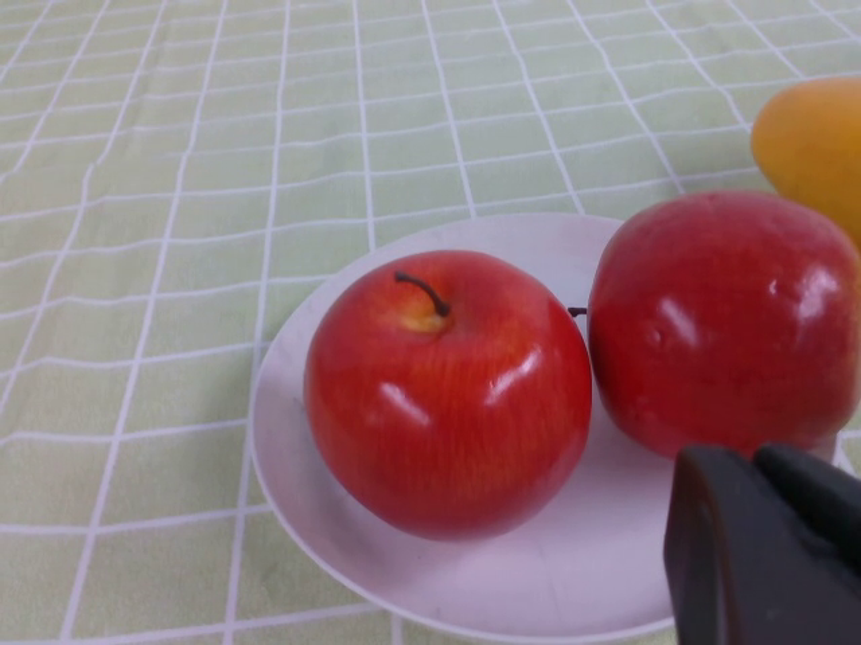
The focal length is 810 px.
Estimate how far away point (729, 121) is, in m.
0.416
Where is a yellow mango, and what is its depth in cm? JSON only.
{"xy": [805, 137], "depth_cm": 31.6}
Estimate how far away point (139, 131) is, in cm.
46.8
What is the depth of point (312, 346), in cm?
22.7
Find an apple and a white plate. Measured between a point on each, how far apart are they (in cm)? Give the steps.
Apple: pixel (450, 372), depth ≈ 20.1 cm
White plate: pixel (575, 577), depth ≈ 23.3 cm
Gap across the image ≈ 7.0 cm
Depth gap = 23.3 - 20.1 = 3.2 cm
Distance = √(gap across the image² + depth gap²) = √(7.0² + 3.2²) = 7.7 cm
